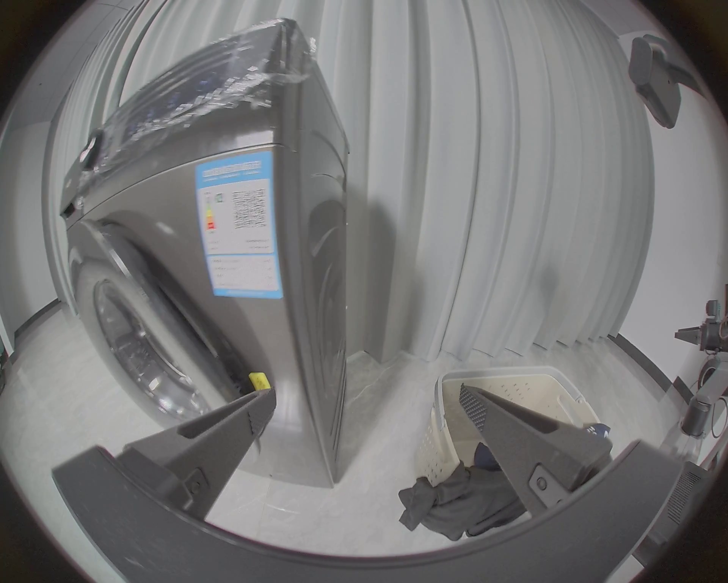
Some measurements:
Can you measure pixel (256, 270) to the basket near (530, 383) (cm)? Format: JSON -> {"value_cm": 64.7}
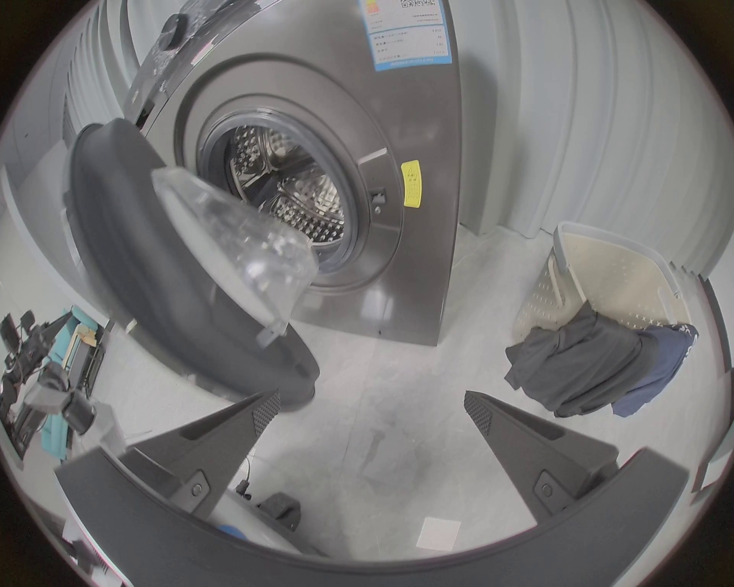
Can you measure the metal drum near (289, 192) to pixel (403, 141) (cm)? Format: JSON -> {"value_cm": 55.5}
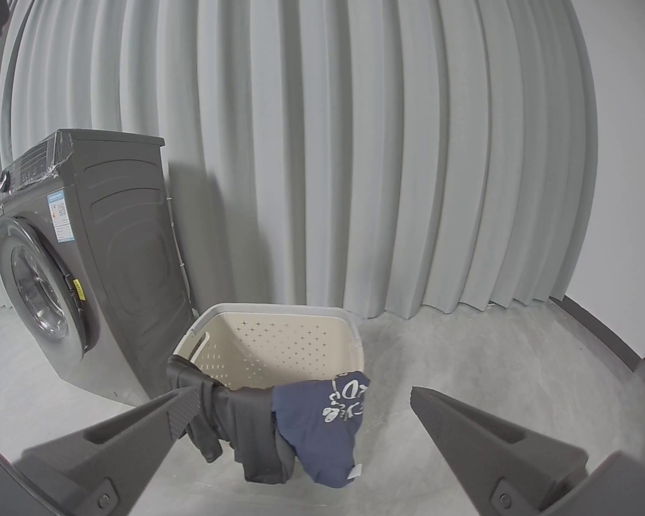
Can you measure pixel (317, 367) to the basket near (274, 342) (cm)? Format: JSON -> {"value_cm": 15.0}
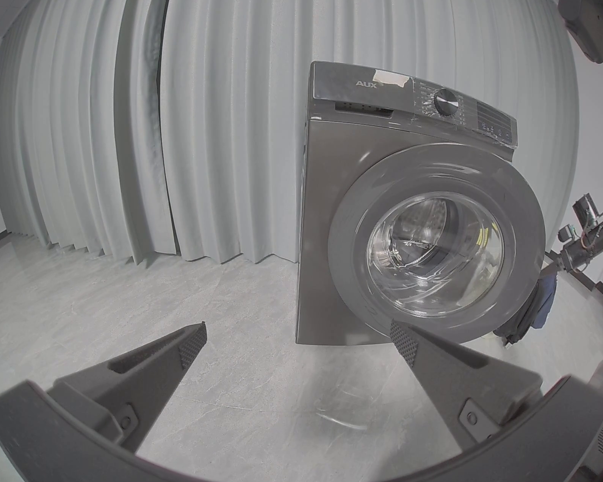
Can you measure pixel (157, 251) to pixel (426, 97) (cm)? Format: JSON -> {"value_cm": 142.0}
